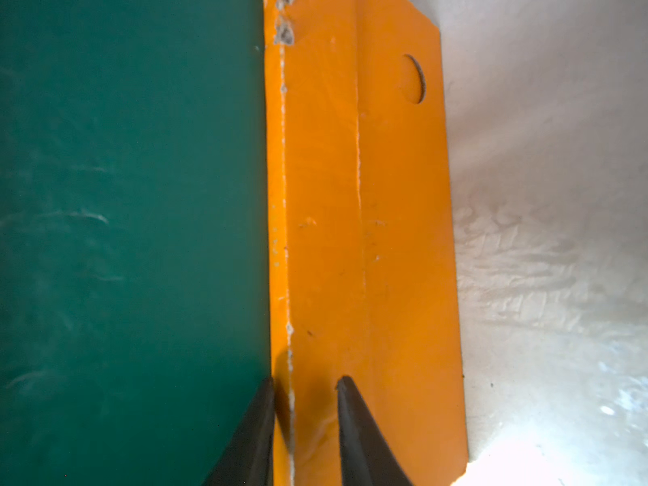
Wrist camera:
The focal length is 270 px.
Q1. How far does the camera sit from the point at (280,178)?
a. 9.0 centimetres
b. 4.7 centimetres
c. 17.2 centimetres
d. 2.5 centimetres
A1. a

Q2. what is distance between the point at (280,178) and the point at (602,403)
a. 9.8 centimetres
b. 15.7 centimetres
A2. b

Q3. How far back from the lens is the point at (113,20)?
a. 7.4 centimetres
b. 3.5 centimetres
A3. a

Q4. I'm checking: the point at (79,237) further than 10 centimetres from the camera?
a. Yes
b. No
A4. b

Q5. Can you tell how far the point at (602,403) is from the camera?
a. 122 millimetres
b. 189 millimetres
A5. a

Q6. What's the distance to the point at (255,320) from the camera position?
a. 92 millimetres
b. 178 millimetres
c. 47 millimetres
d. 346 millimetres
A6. a

